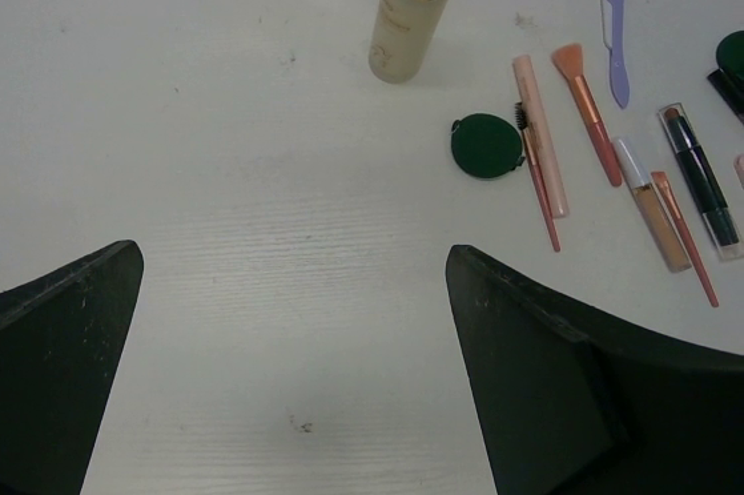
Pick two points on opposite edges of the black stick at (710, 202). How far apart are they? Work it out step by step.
True size ≈ 11.8 cm
Opposite edges: (668, 107), (734, 255)
Size in pixels = √((734 - 668)² + (255 - 107)²) = 162 px
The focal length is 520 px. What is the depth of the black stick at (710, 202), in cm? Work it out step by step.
Distance from the camera = focal length × true size / size in pixels = 520 × 11.8 / 162 = 37.9 cm
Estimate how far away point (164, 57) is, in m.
0.418
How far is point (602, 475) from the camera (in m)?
0.072
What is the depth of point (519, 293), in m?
0.103
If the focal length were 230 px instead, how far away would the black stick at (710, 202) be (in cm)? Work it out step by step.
Distance from the camera = focal length × true size / size in pixels = 230 × 11.8 / 162 = 16.8 cm
